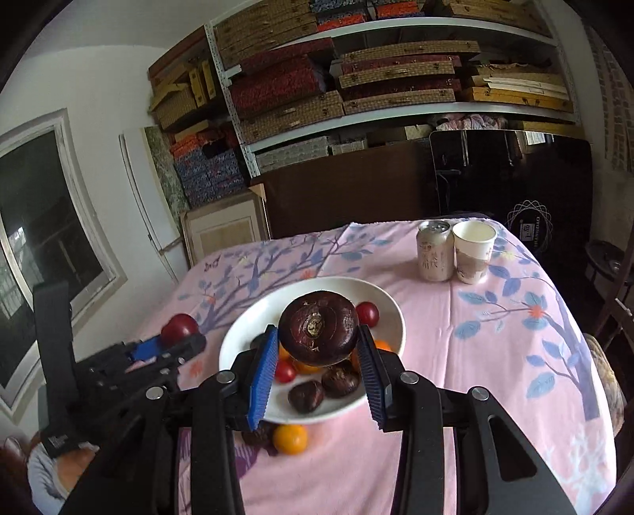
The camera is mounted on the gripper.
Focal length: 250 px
To reach the paper cup starting at the dark fruit at (320, 322), which would be the wrong way to move in the image, right or left?
Answer: Left
Which would be the incorrect pick if the instruction was 'take the one on the left in this view', the dark fruit at (320, 322) or the paper cup?
Answer: The paper cup
If a lamp at the camera lit two equally pale objects, which would get more light, the dark fruit at (320, 322) or the paper cup?
Answer: The dark fruit
Is it true that the dark fruit at (320, 322) is closer to the camera than the orange at (289, 439)?
Answer: Yes
If your eyes travel down the frame, which of the dark fruit at (320, 322) or the paper cup is the final one they meet?
Answer: The dark fruit
After a quarter turn clockwise of the image, which of the orange at (289, 439) or the paper cup lies closer to the left edge?
Answer: The orange
